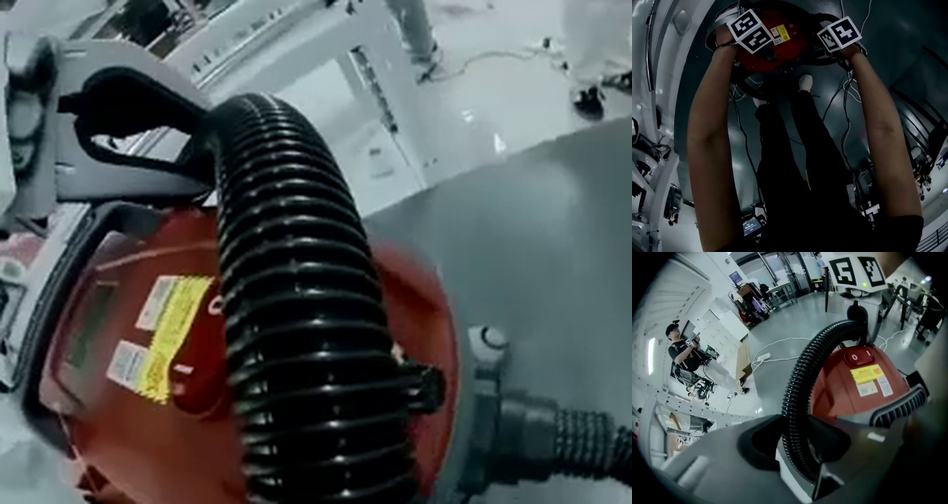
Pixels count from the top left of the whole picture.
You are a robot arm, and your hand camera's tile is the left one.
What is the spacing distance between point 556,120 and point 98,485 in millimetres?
1588

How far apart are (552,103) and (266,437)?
1.65m

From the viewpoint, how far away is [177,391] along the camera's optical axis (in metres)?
0.12

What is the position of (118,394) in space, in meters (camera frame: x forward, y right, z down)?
(0.144, -0.101, 0.064)

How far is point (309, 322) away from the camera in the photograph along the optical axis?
7.0 cm

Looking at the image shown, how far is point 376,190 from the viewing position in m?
1.03

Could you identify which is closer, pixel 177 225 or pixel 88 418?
pixel 88 418

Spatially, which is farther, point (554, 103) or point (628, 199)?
point (554, 103)

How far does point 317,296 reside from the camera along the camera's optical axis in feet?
0.24

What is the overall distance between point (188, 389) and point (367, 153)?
3.800 ft

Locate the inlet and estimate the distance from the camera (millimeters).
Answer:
(528, 426), 161 millimeters

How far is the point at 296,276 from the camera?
7.6cm

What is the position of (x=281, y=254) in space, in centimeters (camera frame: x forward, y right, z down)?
(8.0, -0.8, 0.1)

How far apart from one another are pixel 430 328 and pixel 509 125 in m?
1.41

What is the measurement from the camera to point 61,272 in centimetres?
15.6

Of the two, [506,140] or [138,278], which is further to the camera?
[506,140]

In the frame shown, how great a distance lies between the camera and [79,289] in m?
0.23

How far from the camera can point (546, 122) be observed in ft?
3.74
